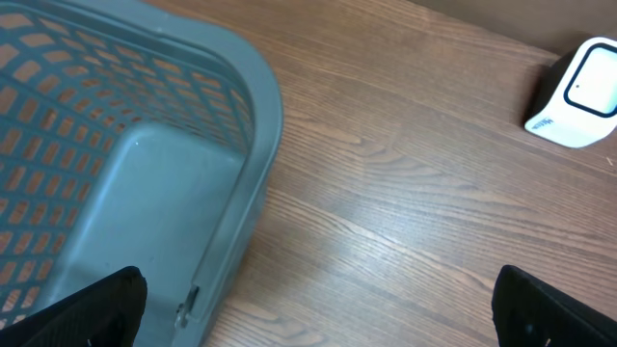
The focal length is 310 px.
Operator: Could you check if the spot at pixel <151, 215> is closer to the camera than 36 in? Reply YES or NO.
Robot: YES.
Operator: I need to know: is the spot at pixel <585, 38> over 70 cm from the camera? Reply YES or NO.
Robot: NO.
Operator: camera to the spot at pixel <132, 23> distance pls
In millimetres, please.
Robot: Approximately 202 mm.
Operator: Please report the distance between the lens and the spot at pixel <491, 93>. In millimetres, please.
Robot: Approximately 488 mm.
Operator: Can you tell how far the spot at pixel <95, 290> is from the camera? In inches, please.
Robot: Approximately 3.0 in.
